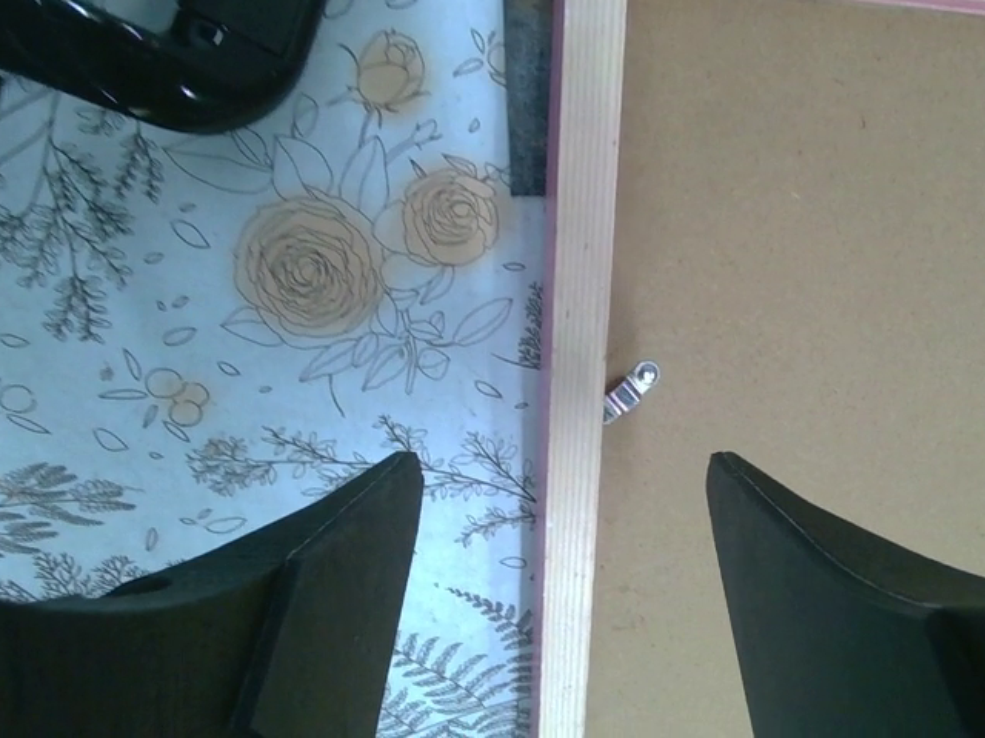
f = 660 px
The metal clip lies ahead of the gripper tips, along the gripper axis, by 46 mm.
For alignment with the metal clip, the direction of travel is right.
